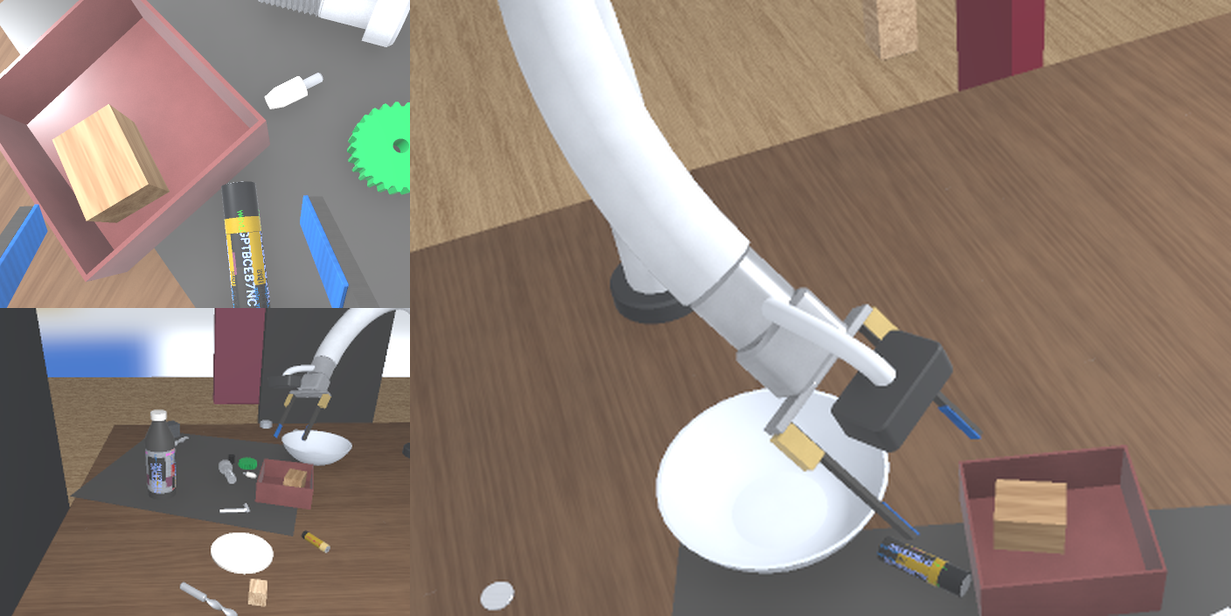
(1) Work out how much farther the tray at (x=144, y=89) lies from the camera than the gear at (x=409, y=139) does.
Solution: By about 49 mm.
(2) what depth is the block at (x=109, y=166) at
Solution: Maybe 177 mm.
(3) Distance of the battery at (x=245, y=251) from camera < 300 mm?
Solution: Yes
